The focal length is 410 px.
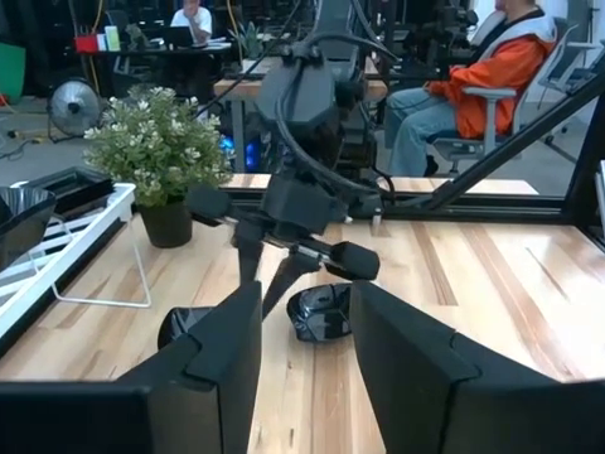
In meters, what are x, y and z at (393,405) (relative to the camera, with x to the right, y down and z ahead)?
(0.018, 0.035, 0.080)

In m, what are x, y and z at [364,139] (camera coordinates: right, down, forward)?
(0.091, -0.129, 0.612)

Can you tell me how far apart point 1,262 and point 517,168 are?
10.378 ft

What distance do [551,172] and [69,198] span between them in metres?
3.129

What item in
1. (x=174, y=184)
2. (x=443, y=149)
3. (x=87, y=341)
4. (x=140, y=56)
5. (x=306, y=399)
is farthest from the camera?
(x=140, y=56)

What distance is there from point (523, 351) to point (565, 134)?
3.416 metres

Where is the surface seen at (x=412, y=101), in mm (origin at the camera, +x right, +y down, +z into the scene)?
(525, -602, 2009)

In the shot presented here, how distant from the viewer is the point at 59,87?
10.754ft

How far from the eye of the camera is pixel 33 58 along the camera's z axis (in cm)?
418.8

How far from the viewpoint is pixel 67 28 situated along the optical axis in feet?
13.109

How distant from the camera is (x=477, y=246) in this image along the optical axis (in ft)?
1.948

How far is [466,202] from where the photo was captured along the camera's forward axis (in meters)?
0.676

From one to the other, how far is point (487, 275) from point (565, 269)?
104 millimetres

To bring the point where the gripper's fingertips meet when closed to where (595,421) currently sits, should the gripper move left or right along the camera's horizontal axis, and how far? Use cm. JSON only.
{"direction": "right", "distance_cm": 2.5}

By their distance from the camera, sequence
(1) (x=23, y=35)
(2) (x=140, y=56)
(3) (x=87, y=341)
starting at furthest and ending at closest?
(1) (x=23, y=35) > (2) (x=140, y=56) > (3) (x=87, y=341)

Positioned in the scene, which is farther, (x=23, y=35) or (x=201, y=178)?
(x=23, y=35)

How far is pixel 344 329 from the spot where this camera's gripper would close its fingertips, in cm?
32.5

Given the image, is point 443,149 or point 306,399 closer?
point 306,399

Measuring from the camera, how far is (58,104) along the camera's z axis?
10.664 feet

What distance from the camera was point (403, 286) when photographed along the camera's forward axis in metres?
0.511

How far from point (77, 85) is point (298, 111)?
12.093ft

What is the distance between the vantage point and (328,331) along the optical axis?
1.355 ft

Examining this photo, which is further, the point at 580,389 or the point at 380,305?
the point at 380,305

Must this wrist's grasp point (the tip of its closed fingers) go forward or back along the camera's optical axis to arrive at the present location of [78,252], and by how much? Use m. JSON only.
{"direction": "forward", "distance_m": 0.204}

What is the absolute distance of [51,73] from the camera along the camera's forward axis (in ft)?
13.917

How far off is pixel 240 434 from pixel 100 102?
3967mm

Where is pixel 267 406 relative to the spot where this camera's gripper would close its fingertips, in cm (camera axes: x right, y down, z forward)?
(-3.2, 13.8, 24.6)
